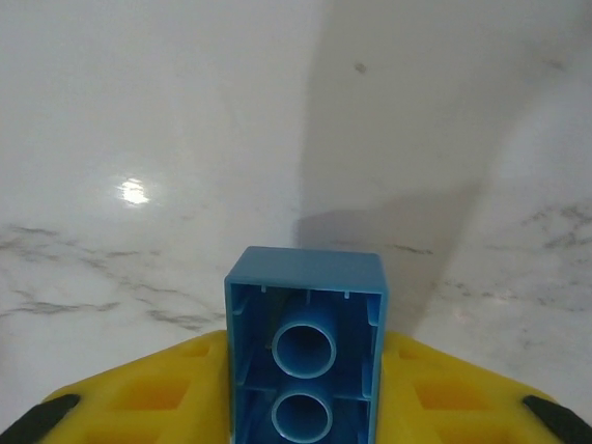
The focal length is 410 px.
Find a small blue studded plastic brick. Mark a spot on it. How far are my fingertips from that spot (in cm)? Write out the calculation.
Where the fingertips would meet: at (303, 356), depth ≈ 9.3 cm
Small blue studded plastic brick: at (306, 309), depth ≈ 8.6 cm
Ahead = object depth - fingertip depth = 8.6 - 9.3 = -0.7 cm
Right of the fingertips ≈ 0.1 cm
Down from the fingertips ≈ -1.3 cm
Straight-line distance = √(ahead² + right² + down²) = √((-0.7)² + 0.1² + (-1.3)²) = 1.5 cm
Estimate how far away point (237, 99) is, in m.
0.104
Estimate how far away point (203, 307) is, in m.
0.117
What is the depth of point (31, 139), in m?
0.115
